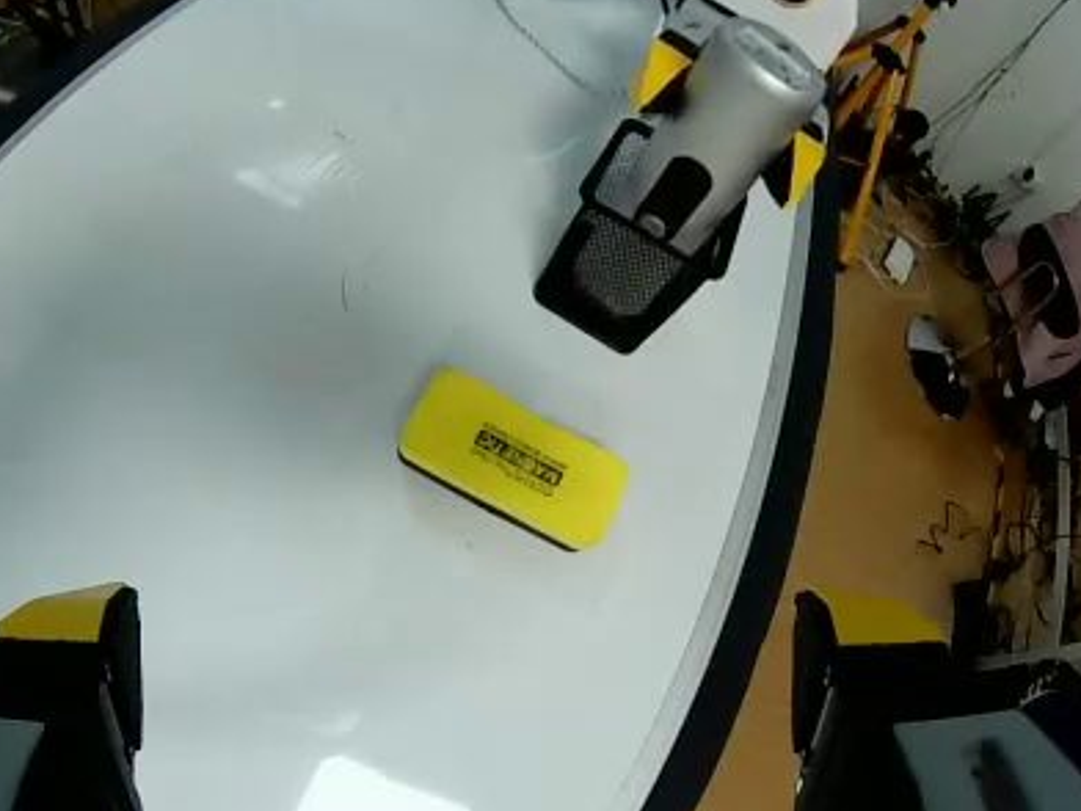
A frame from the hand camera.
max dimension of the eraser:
111 mm
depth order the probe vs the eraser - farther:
the eraser
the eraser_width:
50 mm
